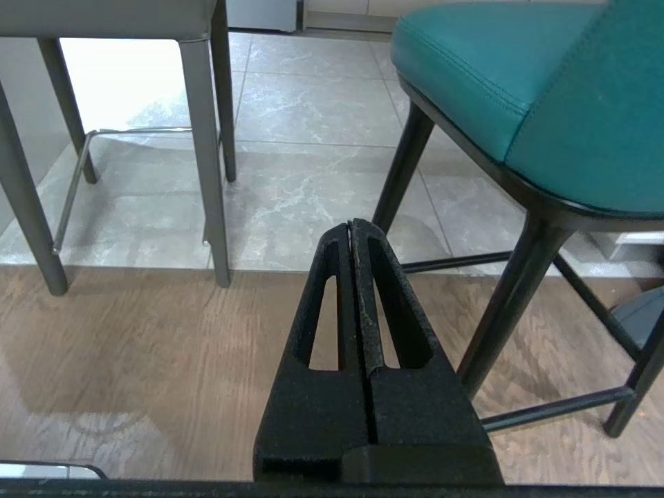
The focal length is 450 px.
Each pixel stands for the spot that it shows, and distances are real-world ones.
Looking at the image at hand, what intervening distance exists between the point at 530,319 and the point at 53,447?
0.991 metres

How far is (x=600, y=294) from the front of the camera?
111.6 cm

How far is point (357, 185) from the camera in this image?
1377 millimetres

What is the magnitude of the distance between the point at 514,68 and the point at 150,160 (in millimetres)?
1197

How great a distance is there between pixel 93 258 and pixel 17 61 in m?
0.570

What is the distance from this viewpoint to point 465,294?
3.529ft

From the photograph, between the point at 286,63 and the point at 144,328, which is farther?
the point at 286,63

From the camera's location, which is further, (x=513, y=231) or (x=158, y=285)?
(x=513, y=231)

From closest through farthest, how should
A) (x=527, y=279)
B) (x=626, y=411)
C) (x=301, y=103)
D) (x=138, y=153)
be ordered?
(x=527, y=279)
(x=626, y=411)
(x=138, y=153)
(x=301, y=103)

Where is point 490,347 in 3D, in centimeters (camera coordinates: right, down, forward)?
(19.2, 12.0, 54.6)

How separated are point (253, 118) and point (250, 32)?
96.6 cm

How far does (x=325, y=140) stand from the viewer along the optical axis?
61.72 inches

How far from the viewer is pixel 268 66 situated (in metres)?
2.029

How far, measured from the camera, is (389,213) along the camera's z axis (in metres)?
0.778

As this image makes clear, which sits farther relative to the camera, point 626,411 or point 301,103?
point 301,103

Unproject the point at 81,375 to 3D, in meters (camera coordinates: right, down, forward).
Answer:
(-0.473, 0.240, 0.820)

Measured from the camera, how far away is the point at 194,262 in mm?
1065

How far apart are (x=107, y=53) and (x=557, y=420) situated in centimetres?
213.4

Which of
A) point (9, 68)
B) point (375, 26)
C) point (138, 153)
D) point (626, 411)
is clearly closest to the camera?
point (626, 411)

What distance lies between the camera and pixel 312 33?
2389mm

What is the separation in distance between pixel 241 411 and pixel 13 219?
807 mm

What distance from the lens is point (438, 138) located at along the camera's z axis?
64.71 inches

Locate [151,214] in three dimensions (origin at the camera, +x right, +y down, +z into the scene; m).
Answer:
(-0.484, -0.092, 1.177)
